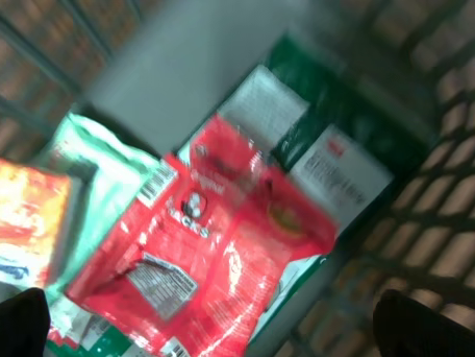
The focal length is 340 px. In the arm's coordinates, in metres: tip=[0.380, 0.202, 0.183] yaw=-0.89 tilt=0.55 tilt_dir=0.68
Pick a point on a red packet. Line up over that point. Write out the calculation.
Red packet: pixel (206, 240)
Spot straight below the gripper: (206, 257)
Offset right in the picture ≈ 0.001 m
Offset up in the picture ≈ 0.012 m
Picture right, in the arm's axes = (cos(yaw), sin(yaw)) = (cos(-0.89), sin(-0.89)) = (0.629, -0.777)
Picture up, in the arm's axes = (-sin(yaw), cos(yaw)) = (0.777, 0.629)
Move = offset right * picture right + offset up * picture up = 0.001 * (0.629, -0.777) + 0.012 * (0.777, 0.629) = (0.010, 0.007) m
New position = tip + move = (0.380, 0.202) + (0.010, 0.007) = (0.390, 0.209) m
Length of the move = sqrt(0.010^2 + 0.007^2) = 0.012 m
Lined up before the move (within 0.02 m)? 0.012 < 0.02, so yes
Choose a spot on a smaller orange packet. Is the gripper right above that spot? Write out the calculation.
Smaller orange packet: pixel (19, 218)
Spot straight below the gripper: (206, 257)
Offset right in the picture ≈ -0.117 m
Offset up in the picture ≈ 0.025 m
Picture right, in the arm's axes = (cos(yaw), sin(yaw)) = (cos(-0.89), sin(-0.89)) = (0.629, -0.777)
Picture up, in the arm's axes = (-sin(yaw), cos(yaw)) = (0.777, 0.629)
Move = offset right * picture right + offset up * picture up = -0.117 * (0.629, -0.777) + 0.025 * (0.777, 0.629) = (-0.054, 0.107) m
New position = tip + move = (0.380, 0.202) + (-0.054, 0.107) = (0.326, 0.309) m
Length of the move = sqrt((-0.054)^2 + 0.107^2) = 0.120 m
Lined up (within 0.02 m)? 0.120 >= 0.02, so no
